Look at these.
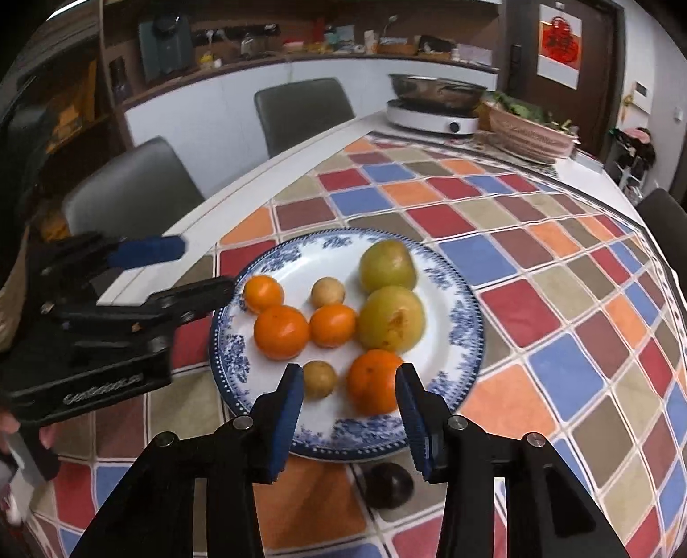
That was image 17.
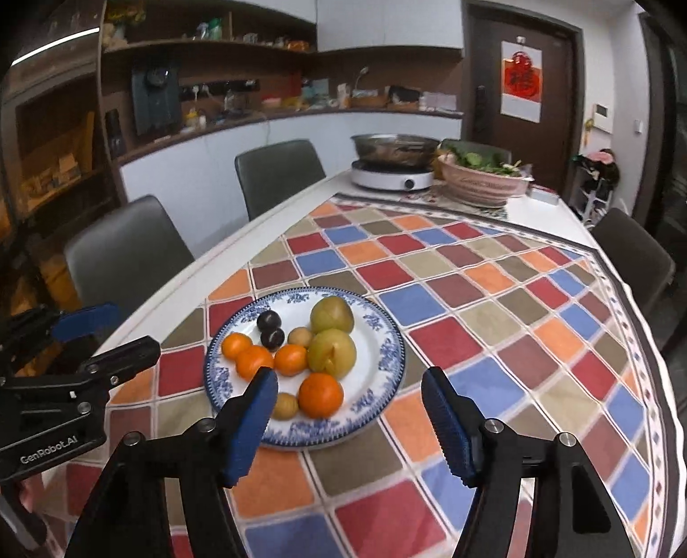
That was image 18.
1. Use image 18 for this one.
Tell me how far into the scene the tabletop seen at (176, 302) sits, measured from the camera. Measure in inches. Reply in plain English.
The distance from the camera to the tabletop seen at (176, 302) is 15.0 inches.
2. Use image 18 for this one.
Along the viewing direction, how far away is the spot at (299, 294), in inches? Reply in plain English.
From where the picture was taken, the spot at (299, 294) is about 14.3 inches away.
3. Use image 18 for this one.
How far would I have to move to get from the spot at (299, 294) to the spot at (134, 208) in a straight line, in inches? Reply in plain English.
The Euclidean distance from the spot at (299, 294) to the spot at (134, 208) measures 26.8 inches.
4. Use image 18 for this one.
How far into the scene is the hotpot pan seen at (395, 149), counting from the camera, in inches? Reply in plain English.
The photo places the hotpot pan seen at (395, 149) at a depth of 25.6 inches.
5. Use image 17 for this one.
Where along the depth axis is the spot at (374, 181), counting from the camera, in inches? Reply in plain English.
The estimated depth of the spot at (374, 181) from the camera is 15.7 inches.
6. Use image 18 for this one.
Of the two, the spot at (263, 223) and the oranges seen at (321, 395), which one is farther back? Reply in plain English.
Of the spot at (263, 223) and the oranges seen at (321, 395), the one farther from the camera is the spot at (263, 223).
